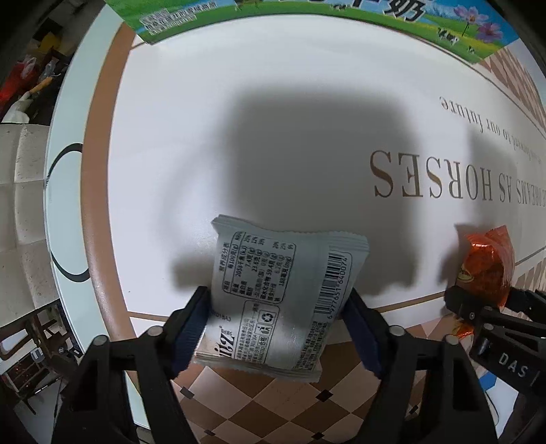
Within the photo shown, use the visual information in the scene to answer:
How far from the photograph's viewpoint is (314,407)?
135 mm

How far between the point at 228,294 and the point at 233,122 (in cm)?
9.8

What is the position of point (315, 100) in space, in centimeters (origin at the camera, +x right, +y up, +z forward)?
(2.6, 8.2, 10.9)

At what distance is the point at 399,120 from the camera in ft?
0.360

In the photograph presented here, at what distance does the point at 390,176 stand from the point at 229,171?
99 millimetres

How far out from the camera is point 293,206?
0.117 meters

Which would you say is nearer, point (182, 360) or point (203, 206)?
point (182, 360)

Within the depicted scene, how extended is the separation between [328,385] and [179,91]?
24.7 centimetres

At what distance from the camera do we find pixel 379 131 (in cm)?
11.1

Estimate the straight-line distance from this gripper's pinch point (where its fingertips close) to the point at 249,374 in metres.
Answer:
0.074

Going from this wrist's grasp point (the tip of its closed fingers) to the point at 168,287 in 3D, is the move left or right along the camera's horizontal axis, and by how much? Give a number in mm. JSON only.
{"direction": "left", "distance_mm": 70}

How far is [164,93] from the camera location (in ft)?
0.352

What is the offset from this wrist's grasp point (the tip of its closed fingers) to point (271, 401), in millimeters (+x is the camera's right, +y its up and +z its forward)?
(-3, -108, 5)

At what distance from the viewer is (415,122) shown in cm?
10.9

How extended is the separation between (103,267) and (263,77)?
0.594 ft

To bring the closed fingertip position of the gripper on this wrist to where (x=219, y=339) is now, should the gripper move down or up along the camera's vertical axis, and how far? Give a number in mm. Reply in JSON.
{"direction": "down", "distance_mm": 26}

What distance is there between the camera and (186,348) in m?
0.070

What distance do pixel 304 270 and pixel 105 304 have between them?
0.165 meters

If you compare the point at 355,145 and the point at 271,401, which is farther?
the point at 271,401

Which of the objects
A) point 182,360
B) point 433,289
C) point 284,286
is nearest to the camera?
point 182,360

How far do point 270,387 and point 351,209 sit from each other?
14.6cm

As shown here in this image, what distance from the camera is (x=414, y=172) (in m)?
0.114

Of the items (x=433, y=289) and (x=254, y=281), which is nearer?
(x=254, y=281)

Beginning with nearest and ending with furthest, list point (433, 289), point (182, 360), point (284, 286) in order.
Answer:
point (182, 360) → point (284, 286) → point (433, 289)

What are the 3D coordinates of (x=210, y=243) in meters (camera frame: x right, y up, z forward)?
(-0.038, -0.006, 0.120)

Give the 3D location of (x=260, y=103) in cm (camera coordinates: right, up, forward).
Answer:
(-0.9, 7.9, 10.9)

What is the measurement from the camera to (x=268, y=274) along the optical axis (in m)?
0.101
